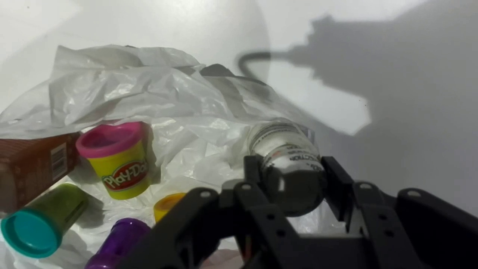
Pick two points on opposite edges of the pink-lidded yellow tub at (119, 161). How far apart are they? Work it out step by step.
Actual size ≈ 6.3 cm
Edge pixels: (110, 125), (117, 199)
Apparent size = √((117 − 110)² + (199 − 125)²) = 74 px
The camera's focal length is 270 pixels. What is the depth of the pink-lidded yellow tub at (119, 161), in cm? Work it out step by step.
Depth = focal length × actual size / apparent size = 270 × 6.3 / 74 = 23.0 cm
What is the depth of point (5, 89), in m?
0.249
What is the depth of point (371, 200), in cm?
11.5
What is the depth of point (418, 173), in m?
0.236
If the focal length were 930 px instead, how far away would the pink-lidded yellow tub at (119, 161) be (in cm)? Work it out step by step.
Depth = focal length × actual size / apparent size = 930 × 6.3 / 74 = 79.2 cm
